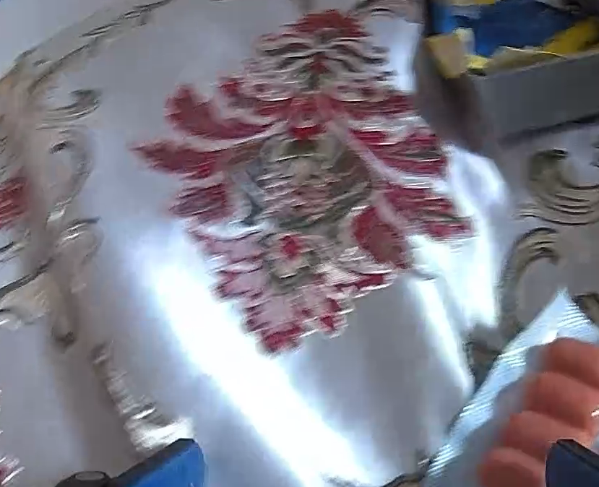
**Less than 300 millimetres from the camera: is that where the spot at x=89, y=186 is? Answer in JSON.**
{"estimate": true}

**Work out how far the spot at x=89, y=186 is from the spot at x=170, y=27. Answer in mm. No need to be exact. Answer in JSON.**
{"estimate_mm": 132}

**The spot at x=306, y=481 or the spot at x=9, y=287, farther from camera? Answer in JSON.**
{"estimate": "spot at x=9, y=287"}

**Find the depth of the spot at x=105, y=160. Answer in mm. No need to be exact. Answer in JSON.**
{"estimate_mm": 249}

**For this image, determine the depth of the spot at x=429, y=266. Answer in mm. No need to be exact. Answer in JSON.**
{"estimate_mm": 211}

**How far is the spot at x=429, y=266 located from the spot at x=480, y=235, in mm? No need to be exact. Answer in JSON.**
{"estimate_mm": 37}

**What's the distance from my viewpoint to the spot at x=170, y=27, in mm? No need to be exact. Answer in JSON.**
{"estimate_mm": 309}

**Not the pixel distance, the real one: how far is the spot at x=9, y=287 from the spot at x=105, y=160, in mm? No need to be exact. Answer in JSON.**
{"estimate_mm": 83}

